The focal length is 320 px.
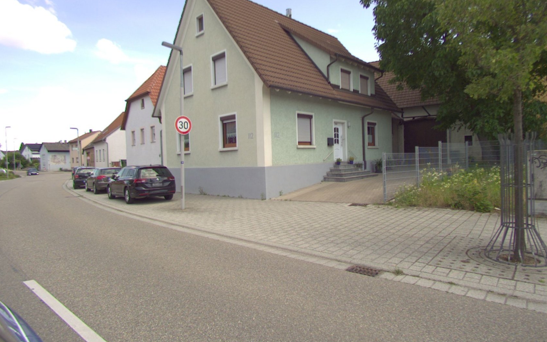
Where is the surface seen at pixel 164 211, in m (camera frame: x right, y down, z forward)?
(-3.41, 1.24, 10.09)

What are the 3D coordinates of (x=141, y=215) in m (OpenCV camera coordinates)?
(-3.96, 1.29, 9.70)

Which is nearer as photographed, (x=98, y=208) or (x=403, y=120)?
(x=98, y=208)

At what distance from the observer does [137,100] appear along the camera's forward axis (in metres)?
24.8

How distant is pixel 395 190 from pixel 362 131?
6.96 metres

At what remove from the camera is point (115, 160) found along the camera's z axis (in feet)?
143

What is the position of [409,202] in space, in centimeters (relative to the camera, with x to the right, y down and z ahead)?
(395, 90, 944)

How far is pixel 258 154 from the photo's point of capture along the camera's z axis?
1263 cm

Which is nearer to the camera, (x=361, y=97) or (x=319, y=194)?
(x=319, y=194)

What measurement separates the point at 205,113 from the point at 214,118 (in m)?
0.70

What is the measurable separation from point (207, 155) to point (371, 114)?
31.9 ft

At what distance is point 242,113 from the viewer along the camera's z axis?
13.2m

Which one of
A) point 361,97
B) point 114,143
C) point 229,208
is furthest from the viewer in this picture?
point 114,143

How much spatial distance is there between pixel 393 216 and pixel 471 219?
65.1 inches

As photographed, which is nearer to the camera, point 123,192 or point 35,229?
point 35,229

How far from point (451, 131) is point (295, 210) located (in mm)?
22698

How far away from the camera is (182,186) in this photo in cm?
1673

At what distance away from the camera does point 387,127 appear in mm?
19930

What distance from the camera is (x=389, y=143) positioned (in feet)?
66.1

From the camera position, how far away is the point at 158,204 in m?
11.9

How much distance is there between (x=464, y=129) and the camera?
26.2 meters

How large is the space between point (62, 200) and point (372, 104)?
15.8 meters

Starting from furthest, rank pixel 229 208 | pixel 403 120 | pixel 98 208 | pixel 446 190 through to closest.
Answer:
pixel 403 120 → pixel 98 208 → pixel 229 208 → pixel 446 190
